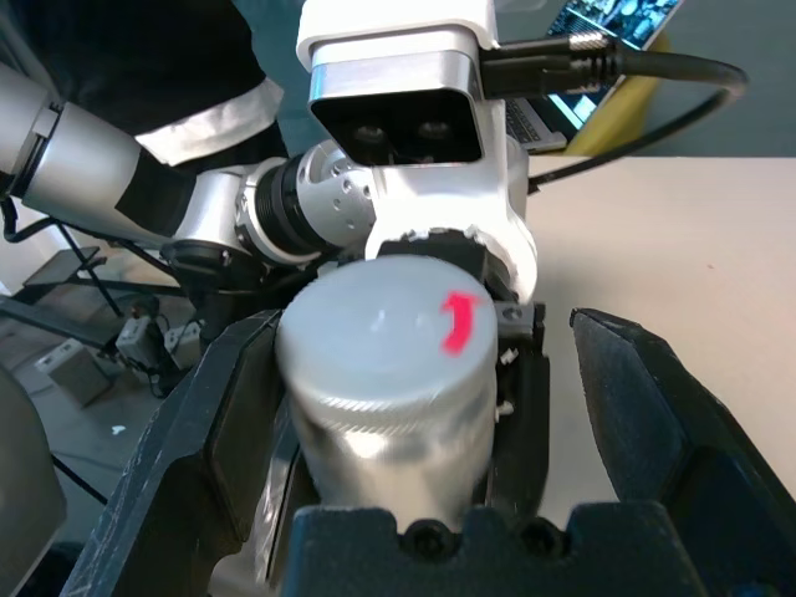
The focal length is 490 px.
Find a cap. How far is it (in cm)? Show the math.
Position in the image: (372, 336)
Edge pixels: (277, 342), (496, 342)
Size in the image = 496 - 277 = 219 px
Real size ≈ 5.1 cm
Distance = focal length × real size / size in the image = 490 × 5.1 / 219 = 11.4 cm
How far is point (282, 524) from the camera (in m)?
0.133
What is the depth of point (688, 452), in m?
0.075
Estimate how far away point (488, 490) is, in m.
0.131
